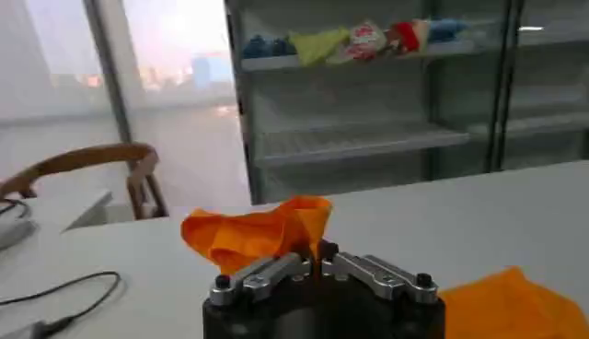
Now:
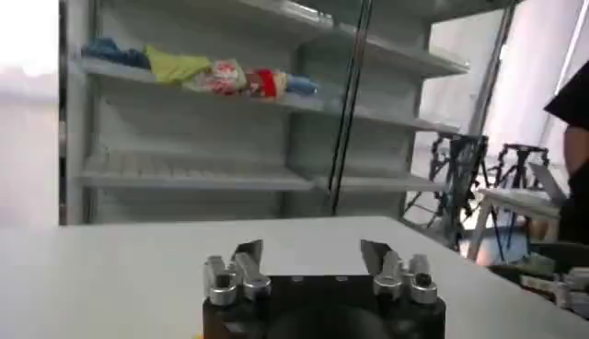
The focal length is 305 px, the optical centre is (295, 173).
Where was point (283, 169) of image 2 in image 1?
[428, 125]
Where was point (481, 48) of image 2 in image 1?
out of view
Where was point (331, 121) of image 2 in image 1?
[486, 60]
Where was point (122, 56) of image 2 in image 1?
[271, 49]
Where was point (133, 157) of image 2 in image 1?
[288, 137]
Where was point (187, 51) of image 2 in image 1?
[316, 26]
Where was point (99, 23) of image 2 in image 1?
[242, 24]
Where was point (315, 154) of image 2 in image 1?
[467, 102]
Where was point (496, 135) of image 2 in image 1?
out of view
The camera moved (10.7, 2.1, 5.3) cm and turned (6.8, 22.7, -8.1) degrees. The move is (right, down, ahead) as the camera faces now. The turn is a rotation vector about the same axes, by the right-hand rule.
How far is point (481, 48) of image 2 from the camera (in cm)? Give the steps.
Same point in image 1: out of view, so can't triangulate
Estimated depth ≈ 184.6 cm
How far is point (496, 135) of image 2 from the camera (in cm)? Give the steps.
Same point in image 1: out of view, so can't triangulate
Estimated depth ≈ 325.3 cm
